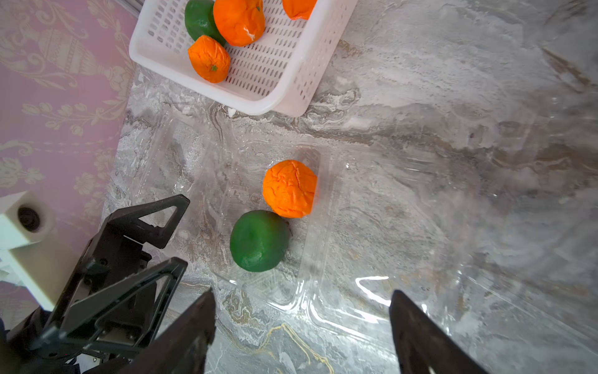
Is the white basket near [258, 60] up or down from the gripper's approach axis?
up

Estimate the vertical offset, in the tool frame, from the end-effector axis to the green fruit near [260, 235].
down 6.7 centimeters

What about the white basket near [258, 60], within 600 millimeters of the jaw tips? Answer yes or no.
yes

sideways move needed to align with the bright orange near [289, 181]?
left 1.2 centimeters

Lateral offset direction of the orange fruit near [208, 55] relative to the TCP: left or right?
left

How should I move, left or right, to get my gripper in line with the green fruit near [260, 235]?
left

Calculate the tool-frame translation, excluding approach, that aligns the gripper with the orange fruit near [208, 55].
left 14.9 centimeters / up 10.9 centimeters

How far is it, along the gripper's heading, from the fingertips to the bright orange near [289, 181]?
14.7 centimeters

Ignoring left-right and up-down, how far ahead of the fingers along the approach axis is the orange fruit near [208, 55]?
32.6 centimeters

